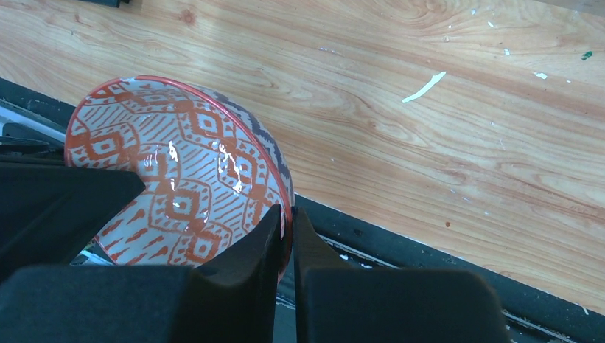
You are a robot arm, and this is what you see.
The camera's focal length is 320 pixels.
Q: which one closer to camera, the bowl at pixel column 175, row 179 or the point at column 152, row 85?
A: The point at column 152, row 85.
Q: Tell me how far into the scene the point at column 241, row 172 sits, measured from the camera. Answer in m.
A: 0.173 meters.
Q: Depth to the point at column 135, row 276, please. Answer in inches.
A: 1.3 inches.
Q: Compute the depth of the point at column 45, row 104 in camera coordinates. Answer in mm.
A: 345 millimeters.
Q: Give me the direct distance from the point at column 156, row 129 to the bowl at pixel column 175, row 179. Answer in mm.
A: 32 millimeters.
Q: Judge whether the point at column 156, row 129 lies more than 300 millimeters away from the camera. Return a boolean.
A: False
